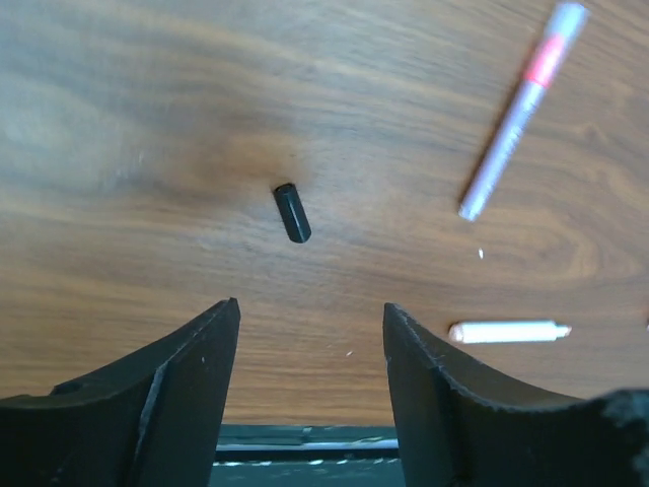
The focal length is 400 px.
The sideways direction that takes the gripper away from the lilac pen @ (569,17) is left.
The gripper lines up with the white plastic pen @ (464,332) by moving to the right.
